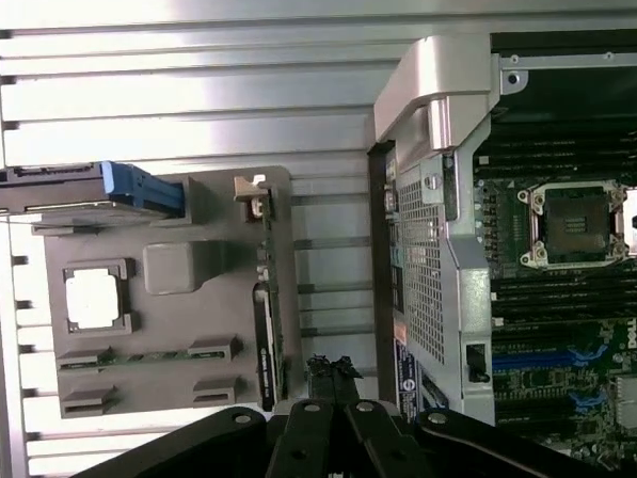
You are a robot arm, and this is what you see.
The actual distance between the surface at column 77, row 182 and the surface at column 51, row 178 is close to 1.4 cm.
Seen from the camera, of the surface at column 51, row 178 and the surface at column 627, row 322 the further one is the surface at column 627, row 322.
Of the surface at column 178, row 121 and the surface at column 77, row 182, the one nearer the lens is the surface at column 77, row 182.
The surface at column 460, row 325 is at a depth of 21.5 cm.
